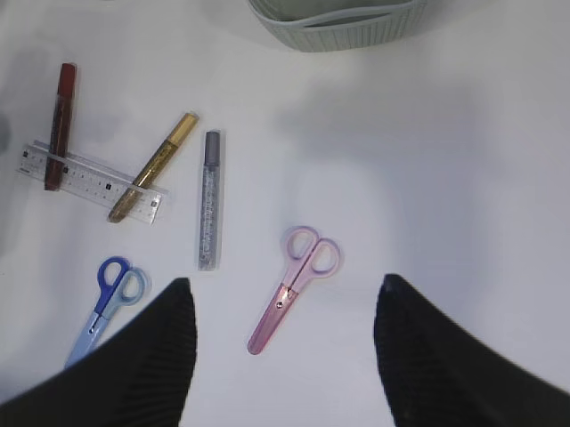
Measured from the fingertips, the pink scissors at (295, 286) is 27.2 centimetres away.
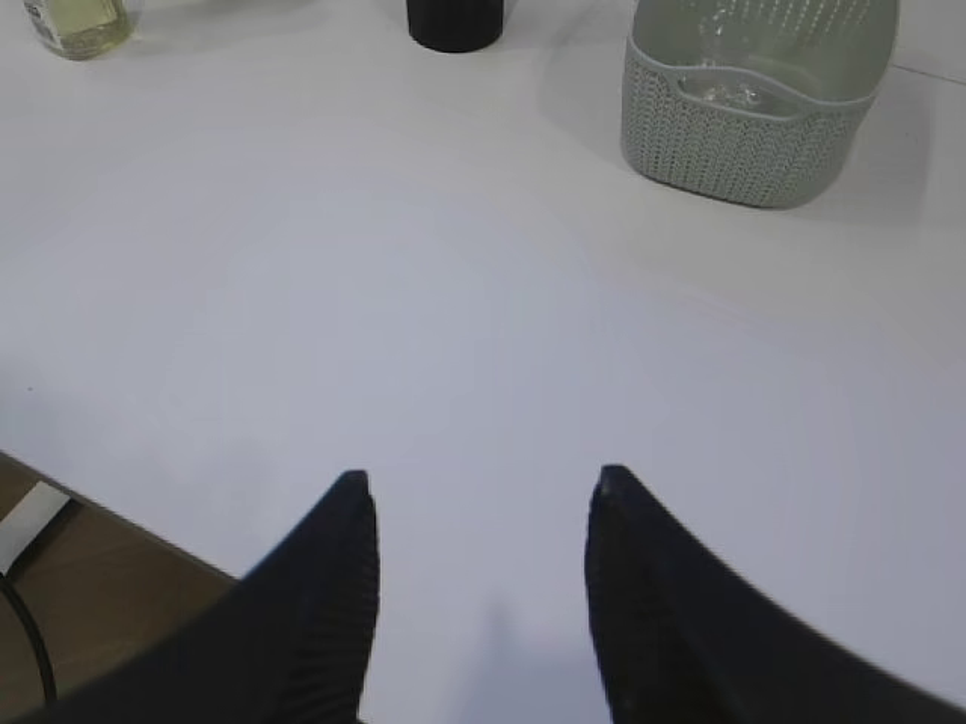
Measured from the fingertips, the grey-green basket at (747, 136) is 38.2 centimetres away.
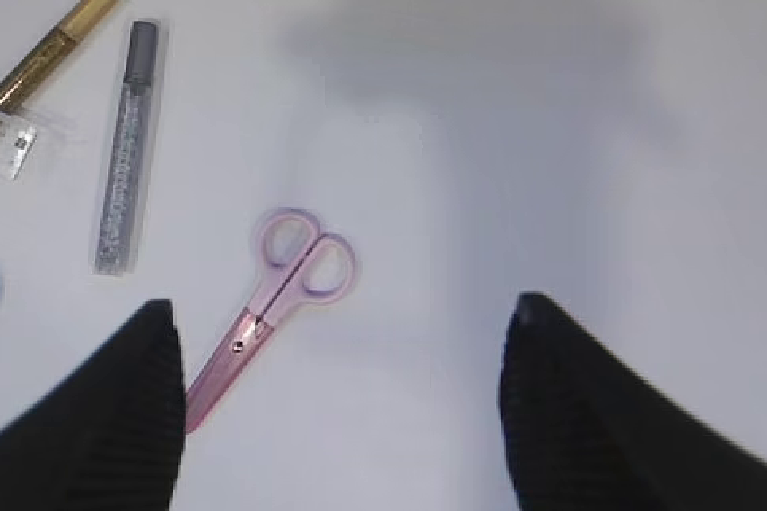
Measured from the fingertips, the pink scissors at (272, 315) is 27.2 centimetres away.
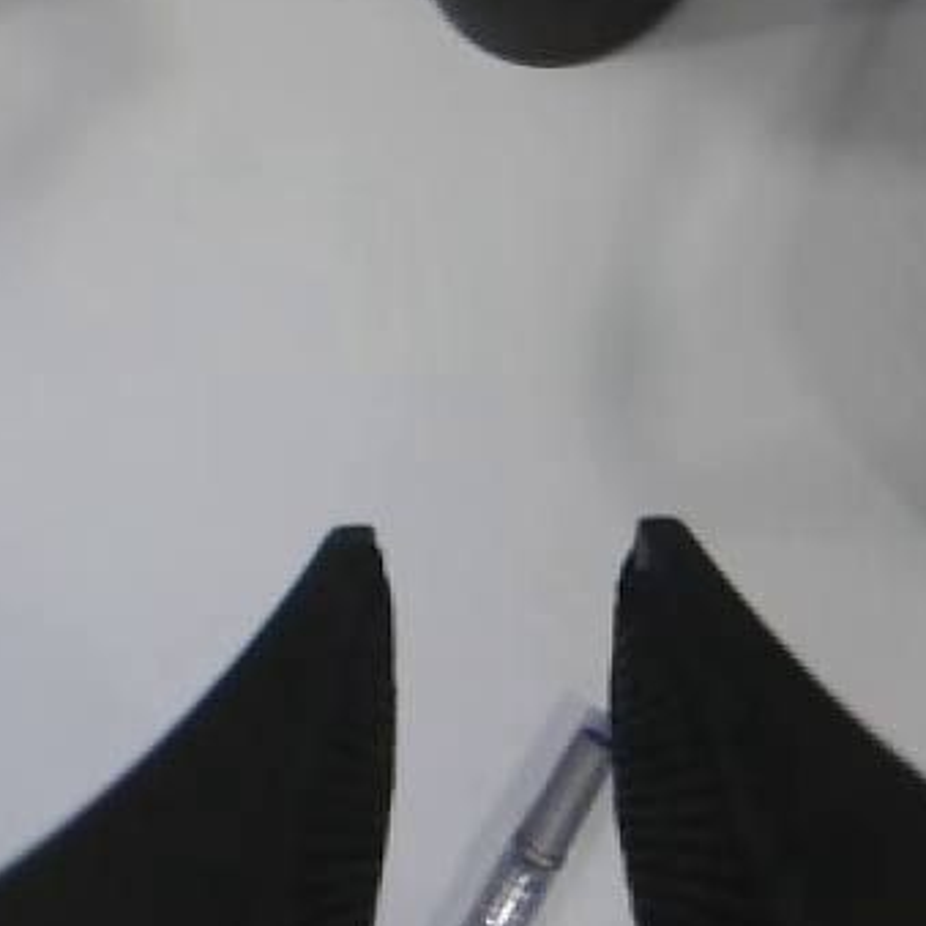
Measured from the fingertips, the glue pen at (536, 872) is 24.4 centimetres away.
